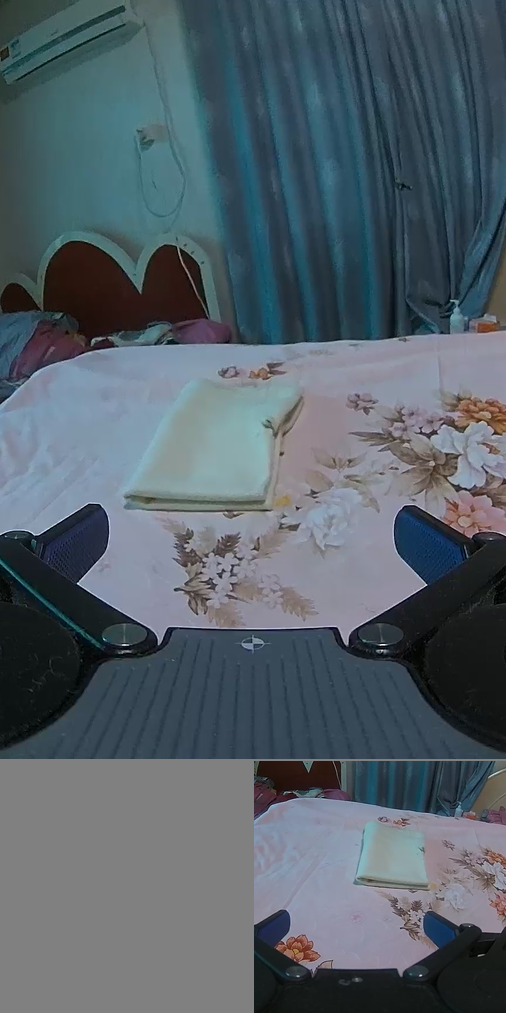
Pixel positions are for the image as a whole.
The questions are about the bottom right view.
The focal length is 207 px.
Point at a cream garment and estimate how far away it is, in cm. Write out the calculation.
Pixel: (394, 856)
Opposite edges: (360, 851), (424, 858)
Size in pixels = sqrt((424 - 360)^2 + (858 - 851)^2) = 64 px
Actual size ≈ 17.6 cm
Distance = focal length * actual size / size in pixels = 207 * 17.6 / 64 = 56.9 cm
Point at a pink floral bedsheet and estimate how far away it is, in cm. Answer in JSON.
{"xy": [296, 869], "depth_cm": 53.2}
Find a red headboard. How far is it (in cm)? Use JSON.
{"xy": [296, 764], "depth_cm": 188.0}
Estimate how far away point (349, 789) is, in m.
1.964
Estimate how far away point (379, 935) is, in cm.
37.7
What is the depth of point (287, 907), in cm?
42.3
